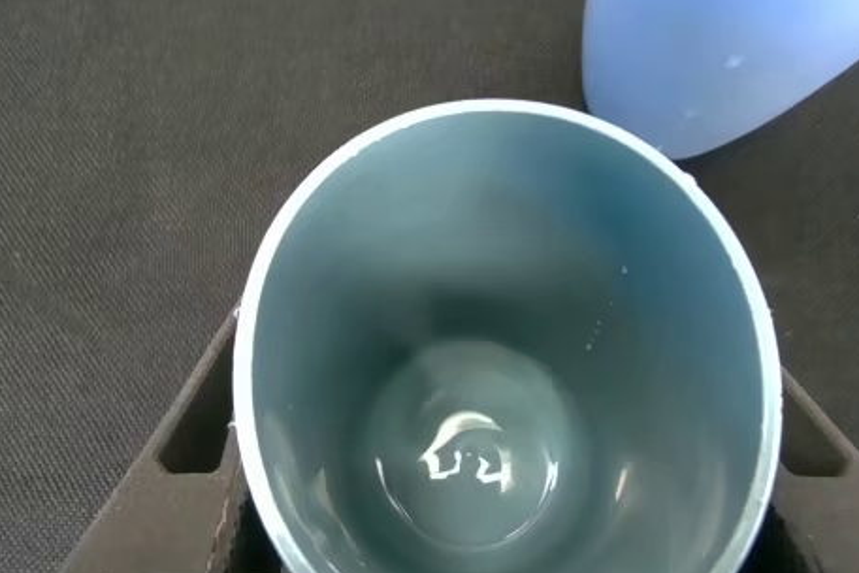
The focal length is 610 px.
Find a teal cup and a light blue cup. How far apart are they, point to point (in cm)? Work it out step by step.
Teal cup: pixel (509, 387), depth: about 14.9 cm
Light blue cup: pixel (709, 51), depth: about 13.7 cm
Difference across the image: about 8.9 cm
Depth difference = 14.9 - 13.7 = 1.2 cm
Total distance = sqrt(difference across the image^2 + depth difference^2) = sqrt(8.9^2 + 1.2^2) = 9.0 cm
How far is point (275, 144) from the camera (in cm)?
20.5
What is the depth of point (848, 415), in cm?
18.0
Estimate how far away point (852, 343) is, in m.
0.184
